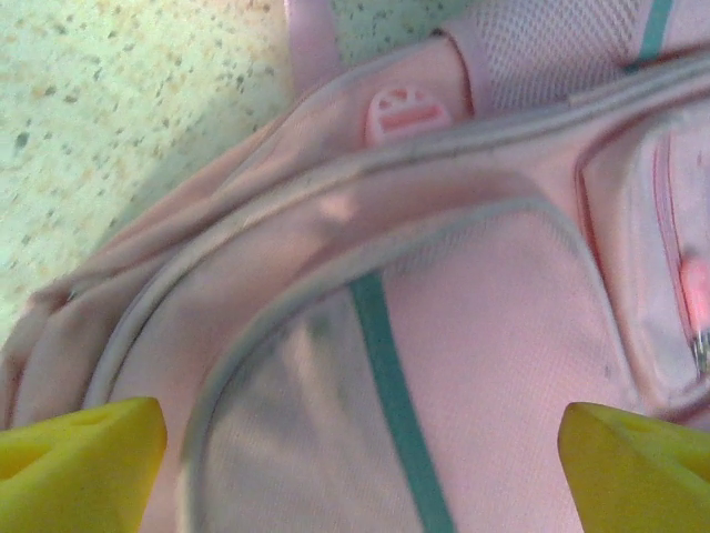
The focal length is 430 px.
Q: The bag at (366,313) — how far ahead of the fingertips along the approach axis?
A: about 3.6 centimetres
